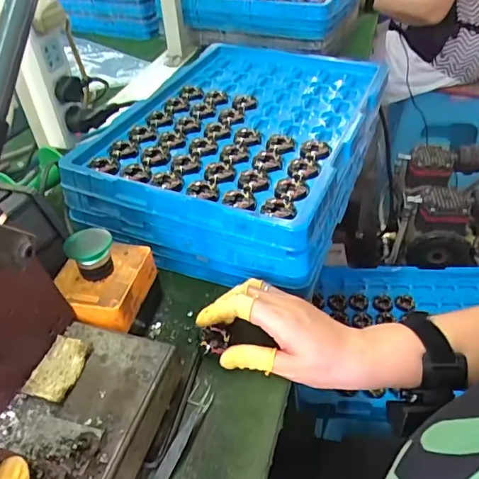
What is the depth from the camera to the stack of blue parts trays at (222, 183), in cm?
56.9
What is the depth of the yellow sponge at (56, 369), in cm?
34.3
